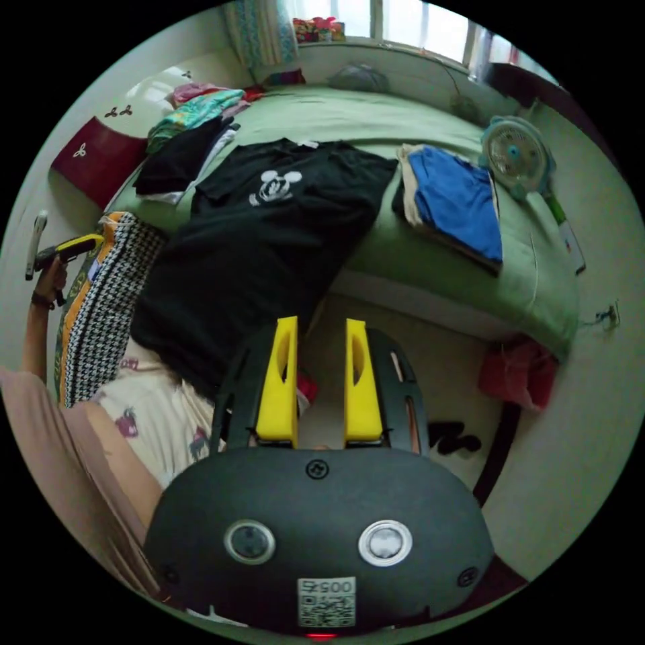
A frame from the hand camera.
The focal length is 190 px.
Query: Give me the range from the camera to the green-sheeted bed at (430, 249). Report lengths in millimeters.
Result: 337
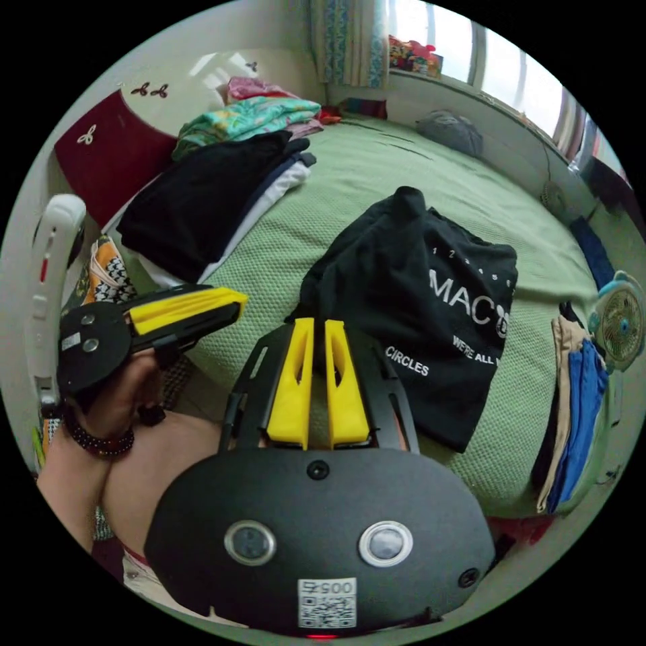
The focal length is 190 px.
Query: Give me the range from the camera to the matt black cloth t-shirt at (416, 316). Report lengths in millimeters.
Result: 205
